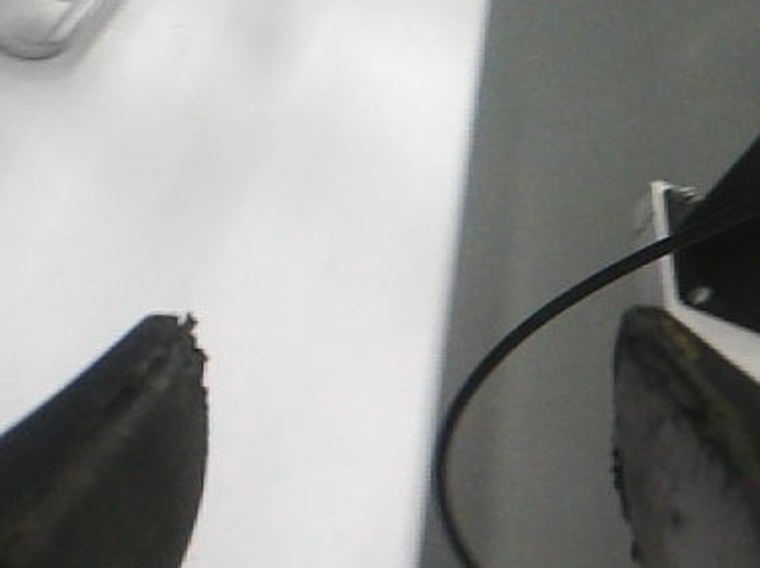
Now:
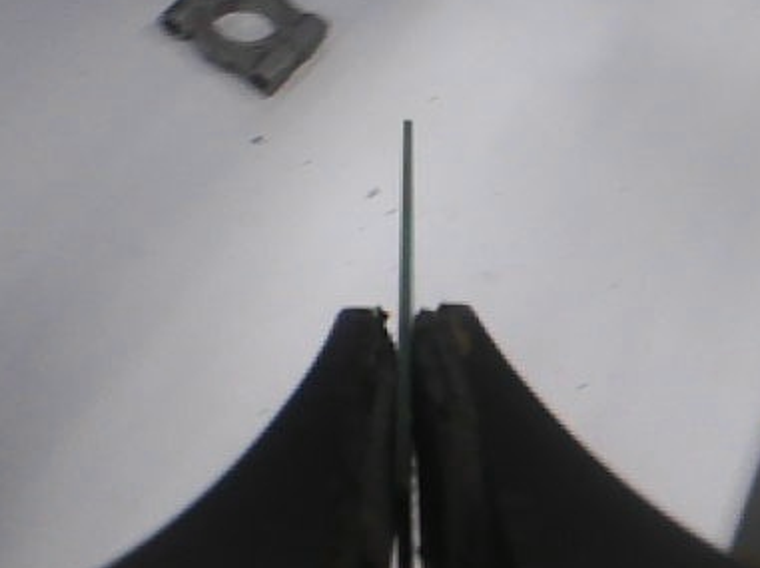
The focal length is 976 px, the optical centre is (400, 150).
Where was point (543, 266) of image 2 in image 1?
out of view
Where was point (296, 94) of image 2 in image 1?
out of view
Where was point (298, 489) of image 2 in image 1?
on the gripper
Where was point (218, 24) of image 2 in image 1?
out of view
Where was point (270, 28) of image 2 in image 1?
out of view
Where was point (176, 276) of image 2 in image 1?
out of view
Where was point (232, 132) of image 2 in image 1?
out of view
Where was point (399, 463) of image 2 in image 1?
on the gripper
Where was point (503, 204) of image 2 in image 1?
out of view
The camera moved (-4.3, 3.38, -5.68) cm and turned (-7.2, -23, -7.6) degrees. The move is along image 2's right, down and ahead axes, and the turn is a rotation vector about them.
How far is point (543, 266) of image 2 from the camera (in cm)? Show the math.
In image 1: out of view, so can't triangulate
Estimated depth ~ 35.7 cm
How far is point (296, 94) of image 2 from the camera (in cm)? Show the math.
In image 1: out of view, so can't triangulate
Estimated depth ~ 37.5 cm
